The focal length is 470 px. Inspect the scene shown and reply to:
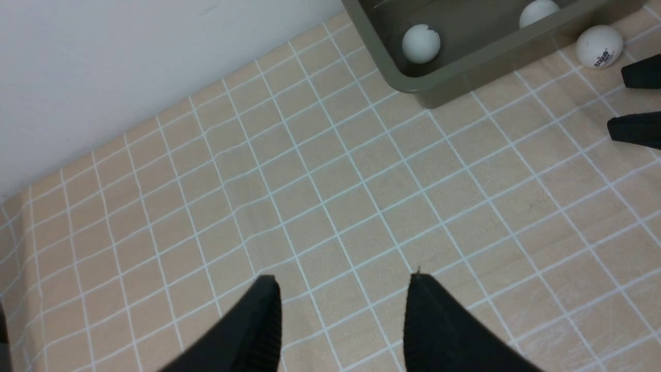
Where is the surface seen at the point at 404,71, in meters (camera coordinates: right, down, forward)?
(0.080, -0.134, 0.517)

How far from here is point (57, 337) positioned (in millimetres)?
506

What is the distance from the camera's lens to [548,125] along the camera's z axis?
1.489 feet

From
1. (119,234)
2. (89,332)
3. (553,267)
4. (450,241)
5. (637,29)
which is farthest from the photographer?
(119,234)

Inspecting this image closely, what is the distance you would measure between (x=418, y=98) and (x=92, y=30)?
0.343m

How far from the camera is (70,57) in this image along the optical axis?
1.629ft

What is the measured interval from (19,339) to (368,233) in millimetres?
408

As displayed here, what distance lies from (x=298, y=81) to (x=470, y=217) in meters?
0.260

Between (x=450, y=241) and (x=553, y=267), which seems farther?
(x=450, y=241)

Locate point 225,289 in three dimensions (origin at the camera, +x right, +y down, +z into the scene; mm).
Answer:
(-109, 99, 477)

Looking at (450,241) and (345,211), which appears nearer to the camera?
(450,241)

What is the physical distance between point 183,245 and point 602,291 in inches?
16.02

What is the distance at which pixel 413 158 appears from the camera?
478 millimetres

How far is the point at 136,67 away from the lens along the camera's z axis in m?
0.541

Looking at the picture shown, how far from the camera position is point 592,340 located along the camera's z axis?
37.5 centimetres

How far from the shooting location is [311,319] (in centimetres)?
44.2

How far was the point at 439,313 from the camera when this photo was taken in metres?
0.093

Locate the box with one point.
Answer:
[413, 77]
